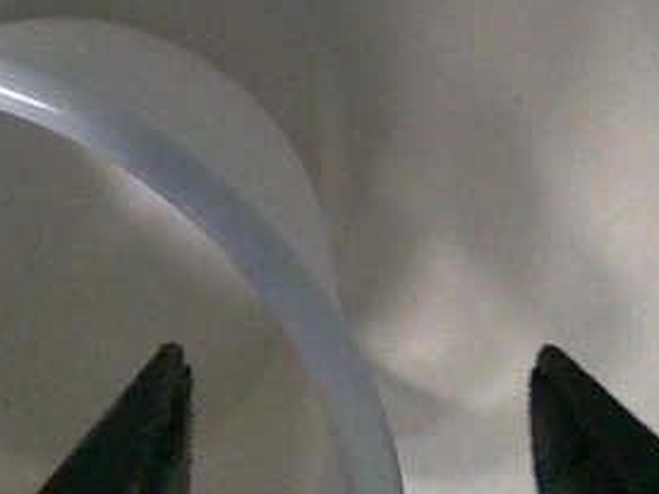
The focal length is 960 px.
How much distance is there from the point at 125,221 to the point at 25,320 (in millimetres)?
24

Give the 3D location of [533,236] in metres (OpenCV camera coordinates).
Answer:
(0.034, -0.002, 0.163)

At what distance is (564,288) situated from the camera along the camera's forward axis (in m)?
0.166

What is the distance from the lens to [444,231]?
6.40 inches

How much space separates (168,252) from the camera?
0.530 feet

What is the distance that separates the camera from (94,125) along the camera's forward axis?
0.072 meters

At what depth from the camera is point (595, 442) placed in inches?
3.35

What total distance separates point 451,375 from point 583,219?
0.115ft

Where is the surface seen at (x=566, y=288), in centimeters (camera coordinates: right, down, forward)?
(4.0, 0.7, 16.6)

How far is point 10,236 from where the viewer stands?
0.522 ft

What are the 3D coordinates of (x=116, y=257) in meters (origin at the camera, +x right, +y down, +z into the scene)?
(-0.036, 0.002, 0.161)

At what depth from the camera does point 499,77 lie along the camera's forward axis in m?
0.156

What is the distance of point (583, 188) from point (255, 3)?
63 millimetres

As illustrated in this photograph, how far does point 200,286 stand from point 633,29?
0.083 meters

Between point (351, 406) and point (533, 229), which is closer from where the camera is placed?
point (351, 406)

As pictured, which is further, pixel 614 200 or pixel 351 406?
pixel 614 200

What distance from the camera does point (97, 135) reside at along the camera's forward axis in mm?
72

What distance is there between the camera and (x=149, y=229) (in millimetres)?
161
